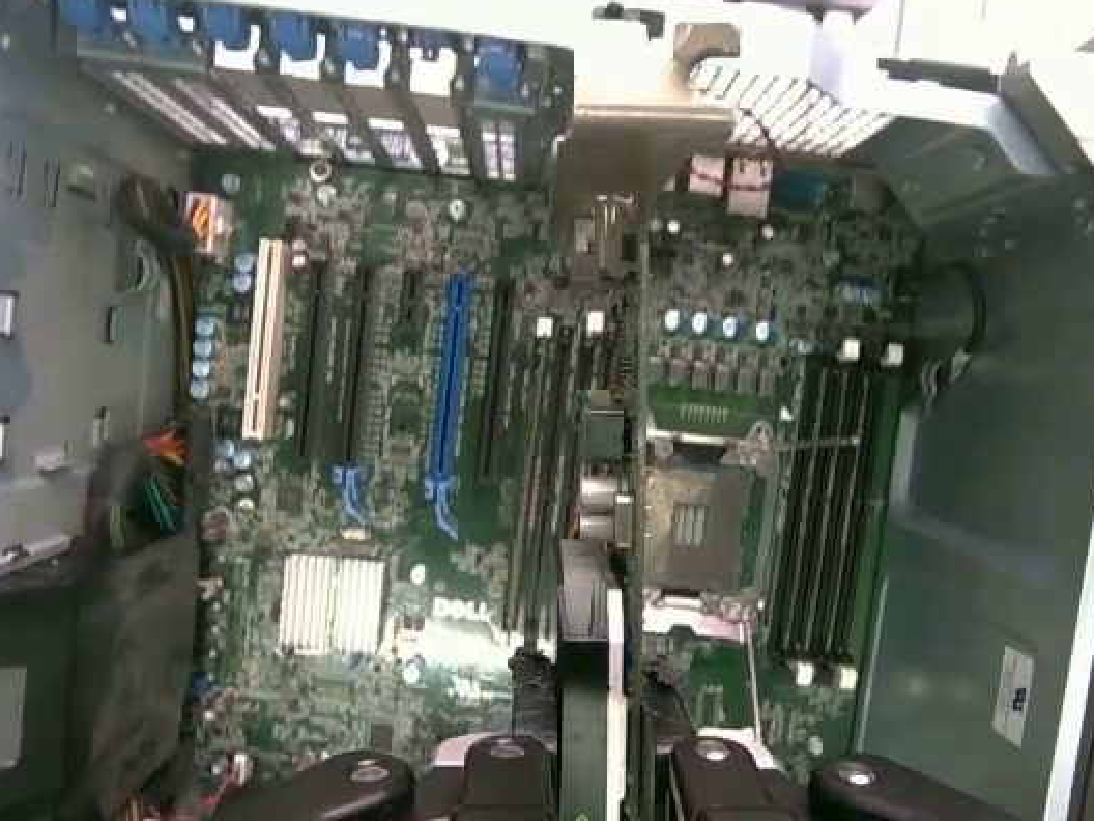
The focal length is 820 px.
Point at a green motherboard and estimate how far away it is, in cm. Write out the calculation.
Location: (371, 610)
Edge pixels: (216, 464), (885, 486)
Size in pixels = √((885 − 216)² + (486 − 464)²) = 669 px
Actual size ≈ 30.4 cm
Distance = focal length × actual size / size in pixels = 820 × 30.4 / 669 = 37.3 cm
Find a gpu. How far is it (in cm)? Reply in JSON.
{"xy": [595, 631], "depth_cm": 13.2}
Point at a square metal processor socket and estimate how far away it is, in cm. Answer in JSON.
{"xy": [695, 515], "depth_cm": 37.4}
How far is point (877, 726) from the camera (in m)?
0.367
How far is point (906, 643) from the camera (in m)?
0.348
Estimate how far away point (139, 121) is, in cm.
30.6
